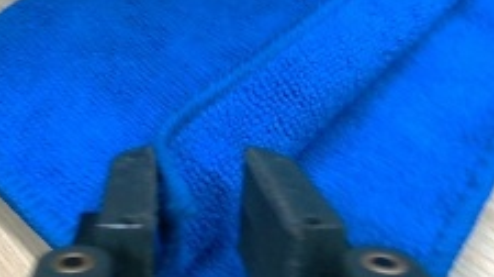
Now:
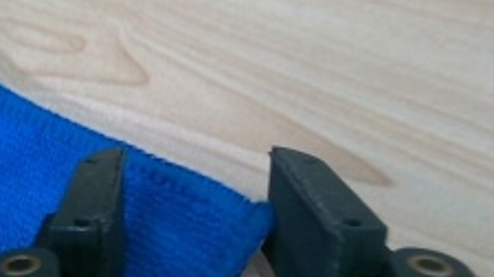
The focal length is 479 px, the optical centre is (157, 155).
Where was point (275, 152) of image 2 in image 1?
on the gripper
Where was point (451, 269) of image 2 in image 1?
on the gripper
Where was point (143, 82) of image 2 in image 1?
out of view
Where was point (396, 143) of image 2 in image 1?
out of view
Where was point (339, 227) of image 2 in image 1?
on the gripper
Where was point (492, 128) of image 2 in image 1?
out of view
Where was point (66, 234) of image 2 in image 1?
on the gripper
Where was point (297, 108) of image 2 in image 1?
out of view
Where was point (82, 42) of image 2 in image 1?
out of view
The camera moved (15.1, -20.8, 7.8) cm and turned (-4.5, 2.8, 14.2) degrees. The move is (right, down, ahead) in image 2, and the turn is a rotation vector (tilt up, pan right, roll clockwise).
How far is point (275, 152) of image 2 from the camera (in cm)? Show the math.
Match in image 1: it moves with the camera, so can't triangulate
Estimated depth ≈ 9.5 cm
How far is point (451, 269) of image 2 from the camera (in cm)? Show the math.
Match in image 1: it moves with the camera, so can't triangulate
Estimated depth ≈ 6.6 cm
